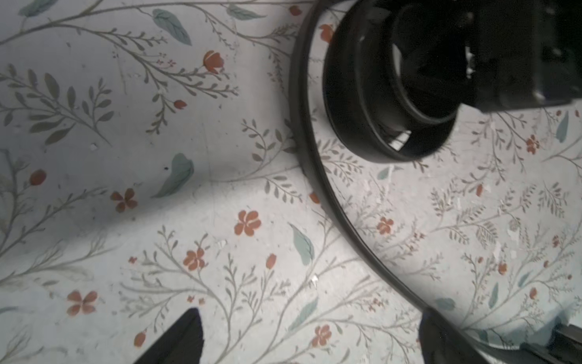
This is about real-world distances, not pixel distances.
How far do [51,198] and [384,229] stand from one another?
204mm

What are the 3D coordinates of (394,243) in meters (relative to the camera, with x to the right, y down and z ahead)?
(0.083, 0.045, 0.207)

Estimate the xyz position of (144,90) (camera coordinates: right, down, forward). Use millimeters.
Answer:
(-79, -48, 151)

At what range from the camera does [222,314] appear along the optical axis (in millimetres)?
174

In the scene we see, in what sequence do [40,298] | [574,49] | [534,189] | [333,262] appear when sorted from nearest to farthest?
[574,49] → [40,298] → [333,262] → [534,189]

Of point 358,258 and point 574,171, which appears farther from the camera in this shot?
point 574,171

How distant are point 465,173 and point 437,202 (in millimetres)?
38

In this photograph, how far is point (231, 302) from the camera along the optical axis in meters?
0.175

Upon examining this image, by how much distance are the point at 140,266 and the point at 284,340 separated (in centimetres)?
10.3

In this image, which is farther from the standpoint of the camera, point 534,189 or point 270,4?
point 534,189

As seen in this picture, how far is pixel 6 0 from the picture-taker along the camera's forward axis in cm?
13.2

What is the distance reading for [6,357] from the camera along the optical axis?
146mm

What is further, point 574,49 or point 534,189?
point 534,189

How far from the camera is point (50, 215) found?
0.145 m

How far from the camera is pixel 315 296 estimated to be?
191 mm

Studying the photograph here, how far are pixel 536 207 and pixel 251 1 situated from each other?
0.313m

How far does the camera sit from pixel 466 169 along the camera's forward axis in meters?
0.221

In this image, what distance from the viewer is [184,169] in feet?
0.525

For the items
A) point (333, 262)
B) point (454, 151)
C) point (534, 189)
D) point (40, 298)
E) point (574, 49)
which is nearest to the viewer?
point (574, 49)

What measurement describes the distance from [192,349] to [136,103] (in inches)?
4.75

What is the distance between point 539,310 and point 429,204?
7.45 inches

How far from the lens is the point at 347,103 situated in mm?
142

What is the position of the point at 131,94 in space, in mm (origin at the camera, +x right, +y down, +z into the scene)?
(-86, -45, 149)
